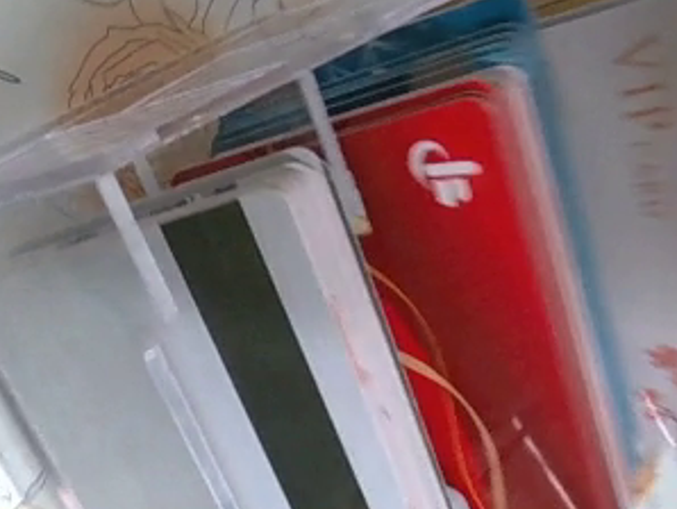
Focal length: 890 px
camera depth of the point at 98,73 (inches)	6.4
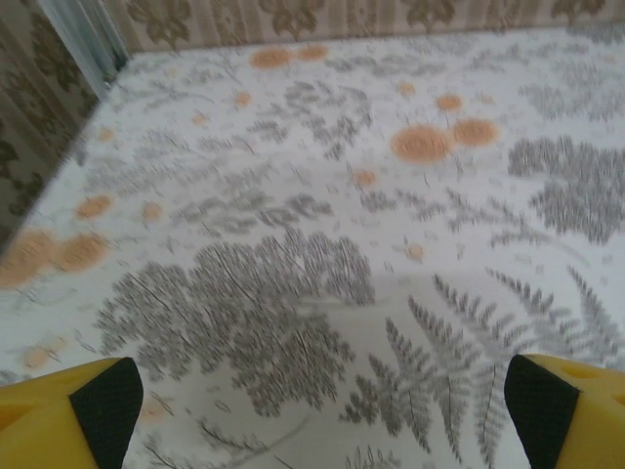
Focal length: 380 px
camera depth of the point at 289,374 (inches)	7.4
